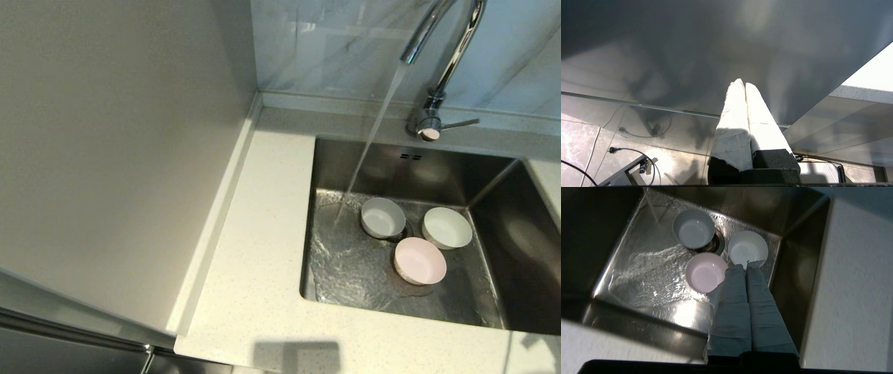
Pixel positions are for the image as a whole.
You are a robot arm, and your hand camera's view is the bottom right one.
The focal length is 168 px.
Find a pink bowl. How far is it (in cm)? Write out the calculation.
Location: (705, 272)
Endpoints: (690, 286), (720, 256)
Size in the image = sqrt((720 - 690)**2 + (286 - 256)**2) = 42 px
Physical size ~ 12.4 cm
Depth = focal length * physical size / size in the image = 168 * 12.4 / 42 = 49.6 cm
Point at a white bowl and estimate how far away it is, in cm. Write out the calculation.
Location: (748, 248)
Endpoints: (729, 256), (765, 240)
Size in the image = sqrt((765 - 729)**2 + (256 - 240)**2) = 39 px
Physical size ~ 11.9 cm
Depth = focal length * physical size / size in the image = 168 * 11.9 / 39 = 51.3 cm
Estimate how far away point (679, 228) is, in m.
0.51
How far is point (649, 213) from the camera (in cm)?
51.8
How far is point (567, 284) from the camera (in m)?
0.38
